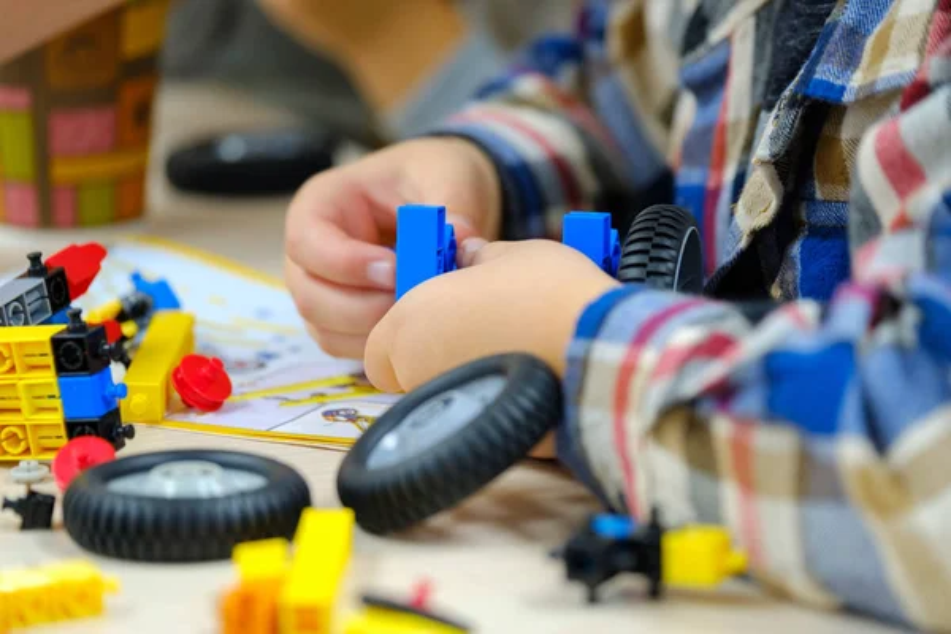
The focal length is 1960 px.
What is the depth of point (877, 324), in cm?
58.6
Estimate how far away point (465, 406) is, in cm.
62.2
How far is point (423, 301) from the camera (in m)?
0.686
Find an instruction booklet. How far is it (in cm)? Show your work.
Pixel: (249, 349)
Edges: (113, 244), (357, 435)
Size in the image = √((357 - 113)² + (435 - 244)²) = 310 px
Physical size ≈ 13.2 cm
Distance from the camera = focal length × physical size / size in the image = 1960 × 13.2 / 310 = 83.5 cm
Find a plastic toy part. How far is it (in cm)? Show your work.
Pixel: (181, 504)
Edges: (64, 514), (308, 495)
Size in the image = √((308 - 64)² + (514 - 495)²) = 245 px
Physical size ≈ 7.6 cm
Distance from the camera = focal length × physical size / size in the image = 1960 × 7.6 / 245 = 60.8 cm
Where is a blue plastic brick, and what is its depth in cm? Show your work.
Pixel: (422, 246)
Edges: (409, 290), (428, 205)
Size in the image = √((428 - 409)² + (290 - 205)²) = 87 px
Physical size ≈ 3.2 cm
Distance from the camera = focal length × physical size / size in the image = 1960 × 3.2 / 87 = 72.1 cm
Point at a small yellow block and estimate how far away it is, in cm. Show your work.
Pixel: (157, 366)
Edges: (133, 420), (179, 311)
Size in the image = √((179 - 133)² + (420 - 311)²) = 118 px
Physical size ≈ 4.6 cm
Distance from the camera = focal length × physical size / size in the image = 1960 × 4.6 / 118 = 76.4 cm
